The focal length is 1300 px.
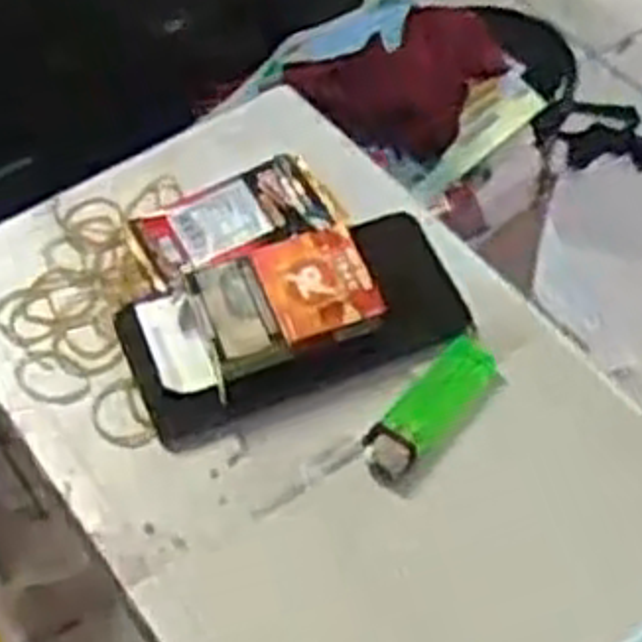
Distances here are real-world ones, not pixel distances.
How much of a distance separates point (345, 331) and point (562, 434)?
0.108m

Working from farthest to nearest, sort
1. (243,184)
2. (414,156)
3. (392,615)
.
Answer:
(414,156)
(243,184)
(392,615)

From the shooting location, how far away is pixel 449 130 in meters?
1.120

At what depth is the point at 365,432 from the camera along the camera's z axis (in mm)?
600

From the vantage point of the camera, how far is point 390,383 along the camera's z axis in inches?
24.05

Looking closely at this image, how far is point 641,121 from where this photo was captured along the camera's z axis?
1.591 m

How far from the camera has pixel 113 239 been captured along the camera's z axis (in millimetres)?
679

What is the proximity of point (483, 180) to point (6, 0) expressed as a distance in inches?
19.82

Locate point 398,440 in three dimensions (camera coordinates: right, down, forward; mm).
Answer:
(34, 52, 591)

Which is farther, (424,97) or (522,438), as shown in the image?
(424,97)

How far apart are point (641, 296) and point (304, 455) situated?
914 millimetres

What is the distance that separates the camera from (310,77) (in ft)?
3.535

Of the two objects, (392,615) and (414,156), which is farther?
(414,156)

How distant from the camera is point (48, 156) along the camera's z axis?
1.494 metres

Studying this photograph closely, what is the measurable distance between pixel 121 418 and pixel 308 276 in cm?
11.0

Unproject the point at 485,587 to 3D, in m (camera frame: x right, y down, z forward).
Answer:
(0.068, 0.111, 0.562)

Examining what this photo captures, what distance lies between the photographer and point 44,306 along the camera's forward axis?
656 millimetres

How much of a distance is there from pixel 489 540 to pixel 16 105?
957 mm

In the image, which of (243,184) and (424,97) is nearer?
(243,184)

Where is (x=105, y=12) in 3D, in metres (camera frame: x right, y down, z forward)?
(-0.241, -0.345, 1.428)

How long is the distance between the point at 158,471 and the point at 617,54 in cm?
120.8

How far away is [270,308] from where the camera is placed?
0.607 meters

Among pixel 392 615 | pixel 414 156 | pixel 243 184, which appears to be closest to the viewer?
pixel 392 615
